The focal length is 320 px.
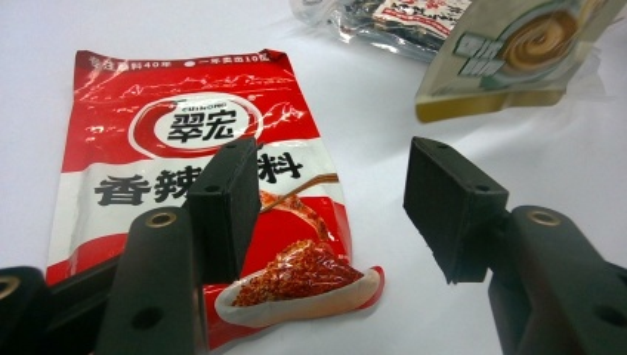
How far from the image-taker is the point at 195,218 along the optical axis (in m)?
0.078

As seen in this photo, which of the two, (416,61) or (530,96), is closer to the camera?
(530,96)

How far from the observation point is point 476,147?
8.97 inches

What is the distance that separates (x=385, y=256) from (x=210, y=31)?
0.847ft

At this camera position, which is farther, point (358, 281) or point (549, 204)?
point (549, 204)

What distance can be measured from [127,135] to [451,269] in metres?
0.200

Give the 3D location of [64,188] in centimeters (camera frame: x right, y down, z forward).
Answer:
(-13.7, 0.6, 17.5)

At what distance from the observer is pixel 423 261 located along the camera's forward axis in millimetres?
169

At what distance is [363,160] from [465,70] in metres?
0.081

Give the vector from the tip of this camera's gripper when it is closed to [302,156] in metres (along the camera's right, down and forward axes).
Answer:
(-0.012, -0.009, 0.097)

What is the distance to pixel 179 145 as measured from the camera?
0.202 meters

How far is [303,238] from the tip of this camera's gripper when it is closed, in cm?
5.1

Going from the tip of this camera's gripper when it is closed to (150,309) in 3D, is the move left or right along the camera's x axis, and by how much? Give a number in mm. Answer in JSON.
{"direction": "left", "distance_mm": 32}

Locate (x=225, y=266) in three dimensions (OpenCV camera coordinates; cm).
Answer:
(-2.3, 2.3, 8.3)

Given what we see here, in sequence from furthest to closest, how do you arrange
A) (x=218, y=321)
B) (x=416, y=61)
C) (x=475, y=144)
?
(x=416, y=61) → (x=475, y=144) → (x=218, y=321)

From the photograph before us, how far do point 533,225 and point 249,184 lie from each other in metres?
0.074

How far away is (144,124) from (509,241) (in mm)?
212

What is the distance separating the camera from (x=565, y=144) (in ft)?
0.781

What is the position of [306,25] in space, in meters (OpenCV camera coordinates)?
(-0.007, -0.152, 0.320)

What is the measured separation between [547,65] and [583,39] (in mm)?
26

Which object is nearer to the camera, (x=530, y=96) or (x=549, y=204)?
(x=549, y=204)

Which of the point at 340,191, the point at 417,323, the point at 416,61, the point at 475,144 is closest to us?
the point at 417,323

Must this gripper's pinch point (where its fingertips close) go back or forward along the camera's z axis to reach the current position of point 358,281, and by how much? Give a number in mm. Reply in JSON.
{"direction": "forward", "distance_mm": 36}

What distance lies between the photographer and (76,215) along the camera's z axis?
0.536 ft

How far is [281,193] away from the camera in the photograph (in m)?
0.177

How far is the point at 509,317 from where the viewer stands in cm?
7.0

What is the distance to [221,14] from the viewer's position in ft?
1.059
